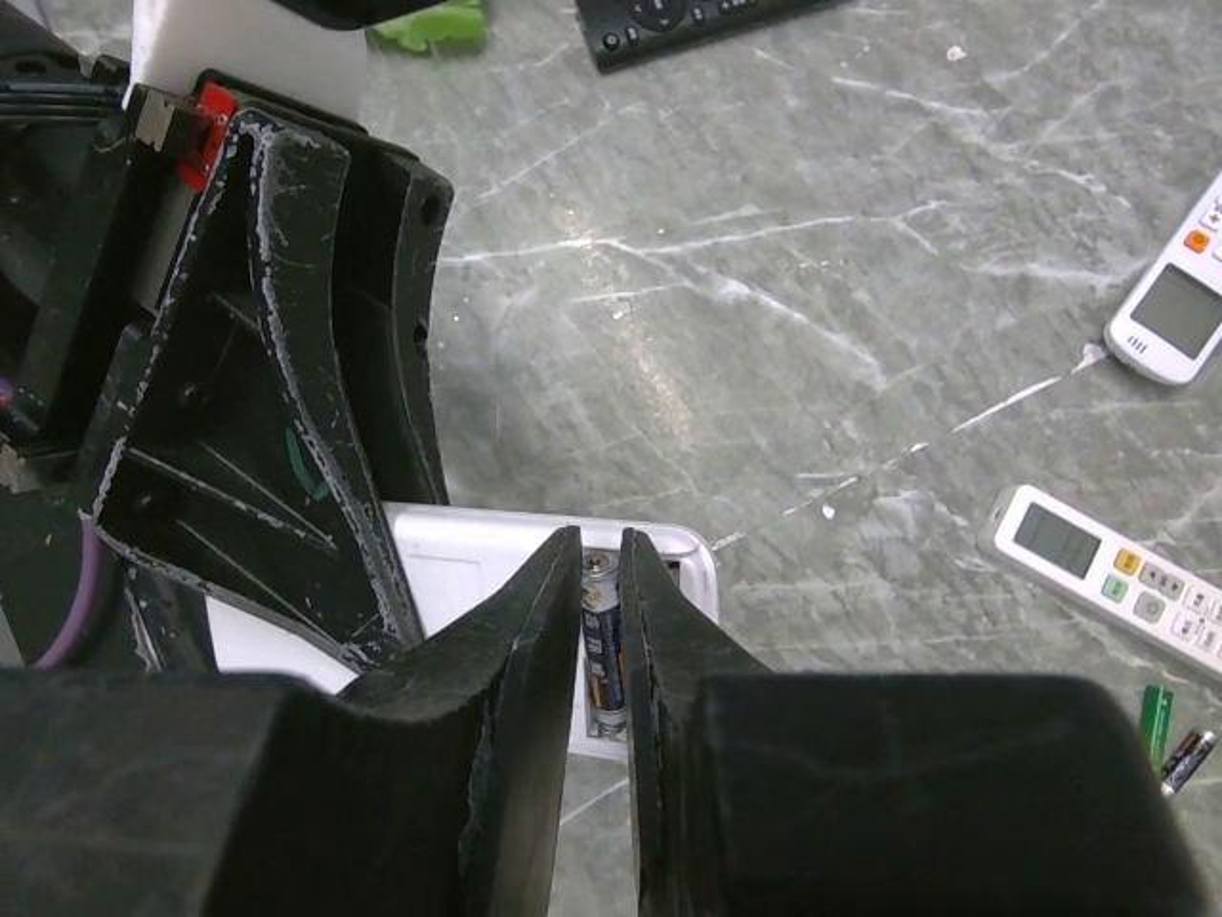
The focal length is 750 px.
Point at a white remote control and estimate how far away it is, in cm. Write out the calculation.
Location: (1075, 554)
Opposite edges: (1096, 610), (1134, 541)
Apparent size = √((1134 - 1096)² + (610 - 541)²) = 79 px
Actual size ≈ 3.8 cm
Distance = focal length × actual size / apparent size = 750 × 3.8 / 79 = 36.1 cm
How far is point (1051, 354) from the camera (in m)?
0.38
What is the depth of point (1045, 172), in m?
0.39
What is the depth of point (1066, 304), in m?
0.38
